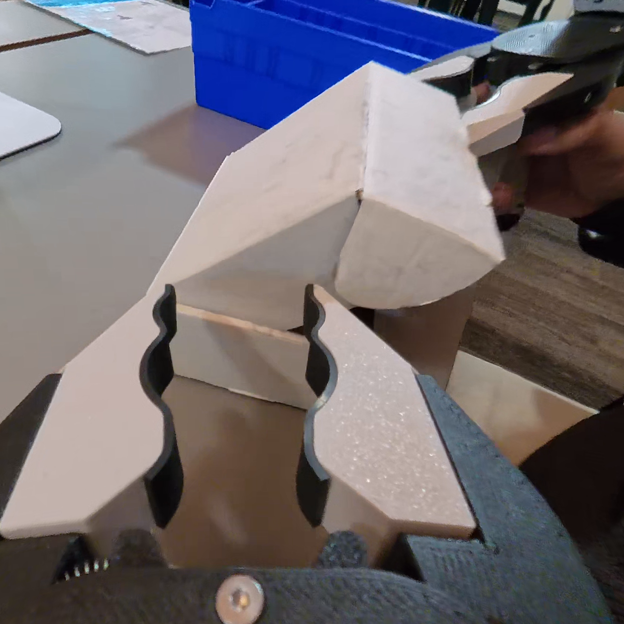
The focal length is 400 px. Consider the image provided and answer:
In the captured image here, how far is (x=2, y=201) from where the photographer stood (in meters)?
0.264

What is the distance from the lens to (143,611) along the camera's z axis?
4.5cm

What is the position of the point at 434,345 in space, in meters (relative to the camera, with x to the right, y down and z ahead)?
(0.075, 0.022, 0.277)

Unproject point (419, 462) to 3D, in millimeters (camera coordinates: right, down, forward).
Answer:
(18, 27, 76)

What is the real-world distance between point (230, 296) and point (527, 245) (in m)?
2.017

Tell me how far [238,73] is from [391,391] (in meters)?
0.421

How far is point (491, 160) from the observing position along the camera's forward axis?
0.254 meters

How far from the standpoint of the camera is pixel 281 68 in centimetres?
39.4

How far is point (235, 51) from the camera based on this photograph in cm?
39.6

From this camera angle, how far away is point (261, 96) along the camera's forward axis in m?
0.420

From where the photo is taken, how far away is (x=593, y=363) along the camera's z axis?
148.3 centimetres

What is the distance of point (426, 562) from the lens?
0.060 m

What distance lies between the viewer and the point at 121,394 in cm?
8.0

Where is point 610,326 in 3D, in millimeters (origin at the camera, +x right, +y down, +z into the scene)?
(1048, 59, 1659)

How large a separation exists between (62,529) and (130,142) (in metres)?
0.387
